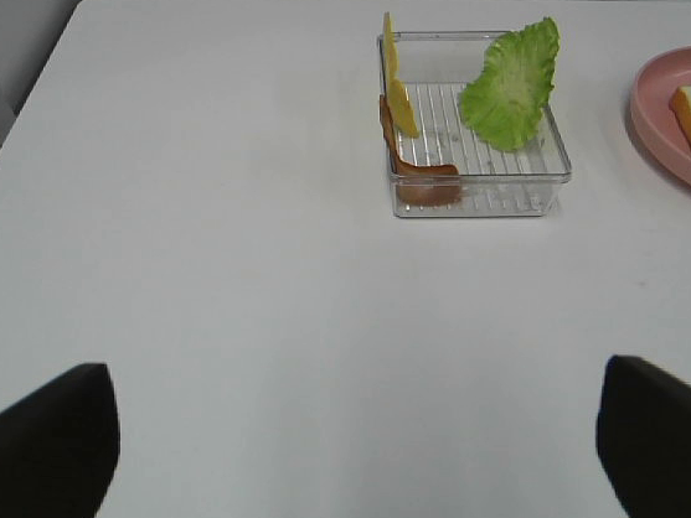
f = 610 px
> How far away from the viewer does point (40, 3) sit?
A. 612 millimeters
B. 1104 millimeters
A.
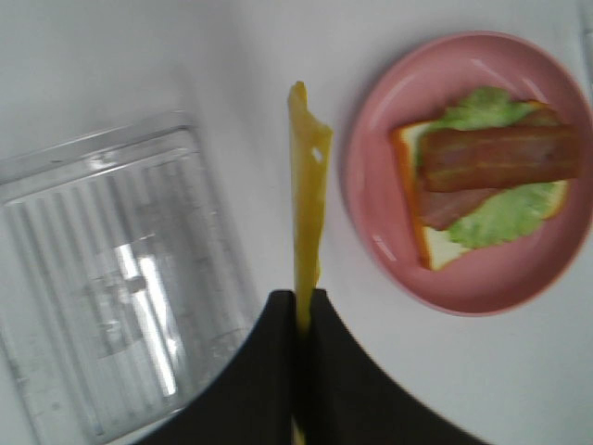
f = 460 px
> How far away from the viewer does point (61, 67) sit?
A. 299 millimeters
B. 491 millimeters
A.
